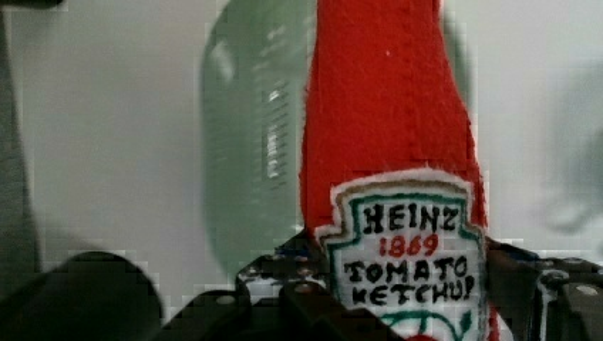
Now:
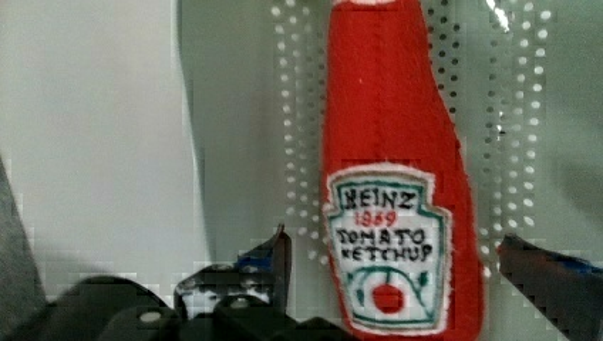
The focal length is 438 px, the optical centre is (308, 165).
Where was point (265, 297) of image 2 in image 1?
on the gripper
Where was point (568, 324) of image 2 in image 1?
on the gripper
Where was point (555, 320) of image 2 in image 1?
on the gripper
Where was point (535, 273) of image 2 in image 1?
on the gripper
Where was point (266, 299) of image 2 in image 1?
on the gripper
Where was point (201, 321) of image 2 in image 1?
on the gripper
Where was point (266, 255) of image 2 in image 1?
on the gripper
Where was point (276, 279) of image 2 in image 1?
on the gripper
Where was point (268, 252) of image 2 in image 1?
on the gripper
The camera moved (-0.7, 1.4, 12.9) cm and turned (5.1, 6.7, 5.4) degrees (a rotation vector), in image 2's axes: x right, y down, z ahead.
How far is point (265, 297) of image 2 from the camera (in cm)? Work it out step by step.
In image 1: it moves with the camera, so can't triangulate
Estimated depth ≈ 11.1 cm
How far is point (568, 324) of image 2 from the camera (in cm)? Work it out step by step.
In image 1: it moves with the camera, so can't triangulate
Estimated depth ≈ 12.8 cm
